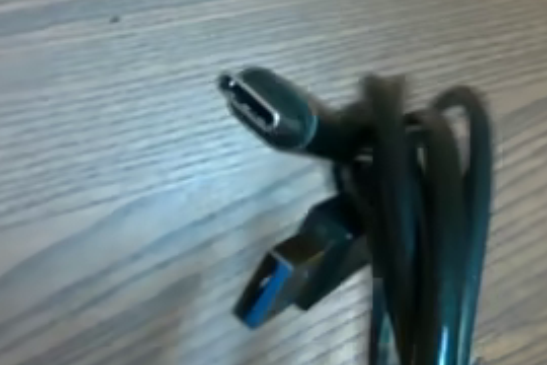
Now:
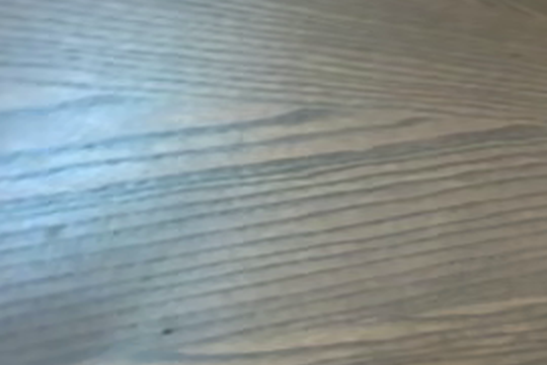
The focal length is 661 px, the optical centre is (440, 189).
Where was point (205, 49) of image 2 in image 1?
[220, 118]
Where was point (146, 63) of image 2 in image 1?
[166, 154]
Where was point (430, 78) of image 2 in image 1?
[470, 59]
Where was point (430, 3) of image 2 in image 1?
out of view
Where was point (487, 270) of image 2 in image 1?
out of view
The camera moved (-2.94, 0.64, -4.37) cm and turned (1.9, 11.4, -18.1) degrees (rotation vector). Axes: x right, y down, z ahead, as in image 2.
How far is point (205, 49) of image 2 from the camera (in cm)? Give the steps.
In image 1: (220, 118)
Lens distortion: small
Corrected for the turn = (220, 118) rotated by (-1.9, -11.4, 18.1) degrees = (99, 43)
Shift in x = 99 − 205 = -106 px
Pixels from centre = 99 − 440 = -341 px
Depth = (focal length × move right − pixels from centre × move ahead) ÷ shift = (661 × (-2.94) − (-341) × (-4.37)) ÷ (-106) = (-1943.34 − 1490.17) ÷ (-106) = -3433.51 ÷ (-106) = 32.4 cm
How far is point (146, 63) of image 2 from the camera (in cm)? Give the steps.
In image 1: (166, 154)
Lens distortion: small
Corrected for the turn = (166, 154) rotated by (-1.9, -11.4, 18.1) degrees = (24, 59)
Shift in x = 24 − 146 = -122 px
Pixels from centre = 24 − 440 = -416 px
Depth = (focal length × move right − pixels from centre × move ahead) ÷ shift = (661 × (-2.94) − (-416) × (-4.37)) ÷ (-122) = (-1943.34 − 1817.92) ÷ (-122) = -3761.26 ÷ (-122) = 30.8 cm
